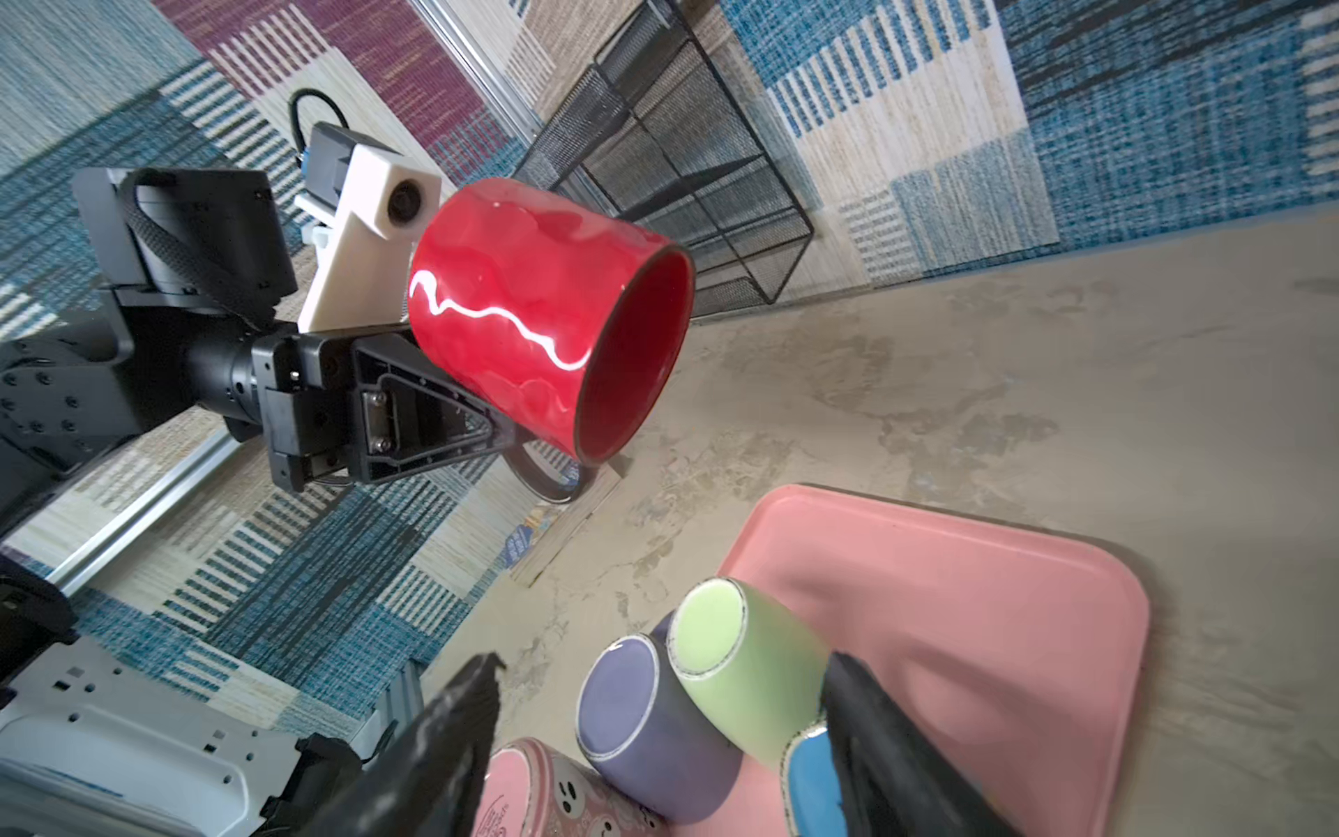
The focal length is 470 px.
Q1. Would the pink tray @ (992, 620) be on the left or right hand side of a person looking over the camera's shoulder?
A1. right

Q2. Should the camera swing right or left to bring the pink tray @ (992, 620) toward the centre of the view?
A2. right

